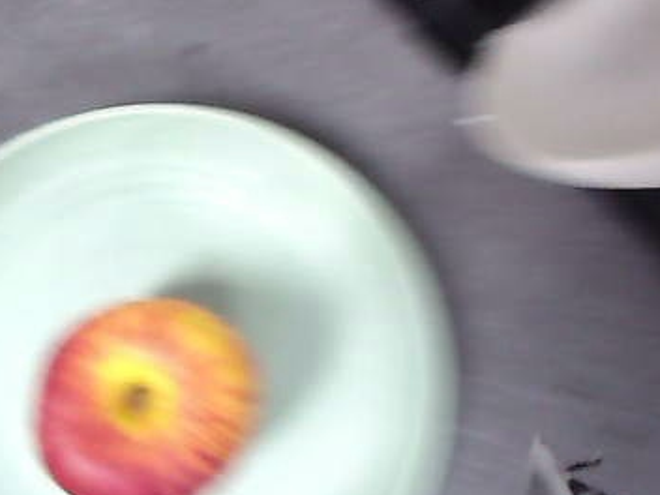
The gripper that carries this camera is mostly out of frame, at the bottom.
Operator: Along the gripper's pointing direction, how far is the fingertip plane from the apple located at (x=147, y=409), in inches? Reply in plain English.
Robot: Depth-wise, along the approach, the apple located at (x=147, y=409) lies in front of the fingers by 4.1 inches.
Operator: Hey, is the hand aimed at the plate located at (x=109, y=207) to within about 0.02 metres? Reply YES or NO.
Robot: NO
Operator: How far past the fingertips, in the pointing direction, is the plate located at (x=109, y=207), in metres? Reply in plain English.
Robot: Looking down the gripper's axis, the fingertips are behind the plate located at (x=109, y=207) by 0.181 metres.
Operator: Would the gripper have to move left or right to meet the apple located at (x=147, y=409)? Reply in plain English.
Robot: For alignment with the apple located at (x=147, y=409), the direction of travel is left.
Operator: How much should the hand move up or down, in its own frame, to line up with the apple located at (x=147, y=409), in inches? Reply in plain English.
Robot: In the tool frame, the vertical correction needed to align with the apple located at (x=147, y=409) is 1.6 inches down.
